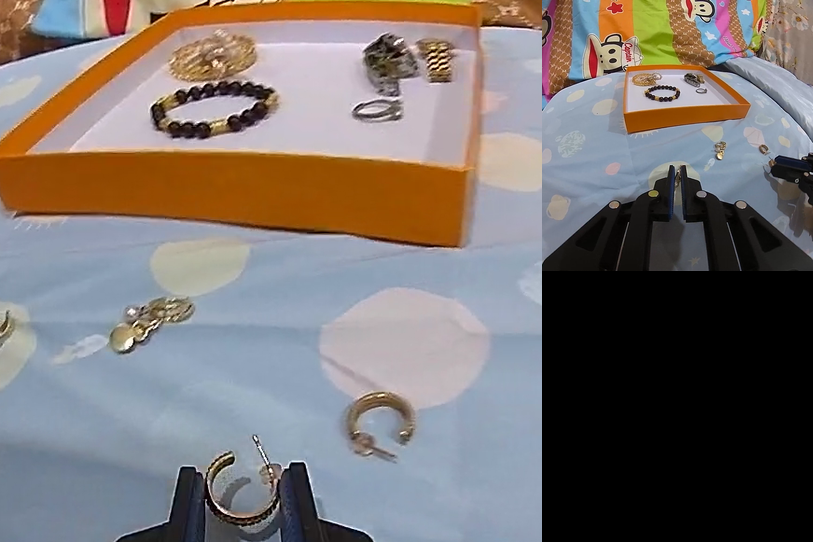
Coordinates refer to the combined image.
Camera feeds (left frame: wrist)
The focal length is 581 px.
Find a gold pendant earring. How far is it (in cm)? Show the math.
Position in the image: (147, 320)
Endpoints: (109, 343), (185, 298)
Apparent size = √((185 - 109)² + (343 - 298)²) = 88 px
Actual size ≈ 3.0 cm
Distance from the camera = focal length · actual size / apparent size = 581 · 3.0 / 88 = 19.8 cm
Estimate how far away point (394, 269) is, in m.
0.187
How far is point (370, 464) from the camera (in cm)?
14.3
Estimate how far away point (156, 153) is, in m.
0.205
